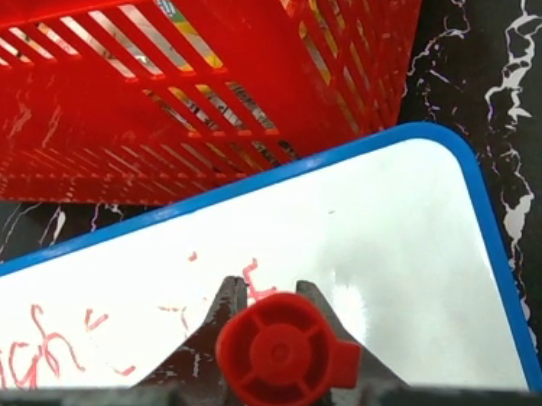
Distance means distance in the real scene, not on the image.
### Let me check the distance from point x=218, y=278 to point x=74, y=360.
3.2 in.

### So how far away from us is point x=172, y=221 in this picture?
8.8 in.

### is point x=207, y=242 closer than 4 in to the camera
No.

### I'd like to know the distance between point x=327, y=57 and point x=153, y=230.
4.1 in.

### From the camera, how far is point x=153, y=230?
9.0 in.

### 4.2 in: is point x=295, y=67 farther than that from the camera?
Yes.

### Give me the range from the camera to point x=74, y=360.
9.7 in.

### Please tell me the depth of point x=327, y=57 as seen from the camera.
9.8 in.

